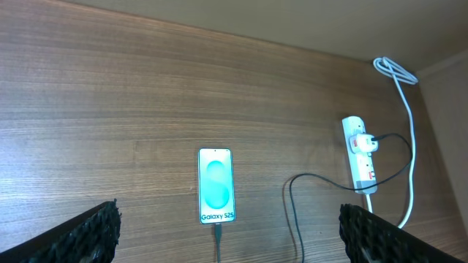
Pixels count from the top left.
For the next grasp on the phone, shift left or shift right? Tell me briefly. Answer: Easy: left.
What is the remaining forward travel for the fingers to reach the phone? Tell me briefly. Answer: 28.4 cm ahead.
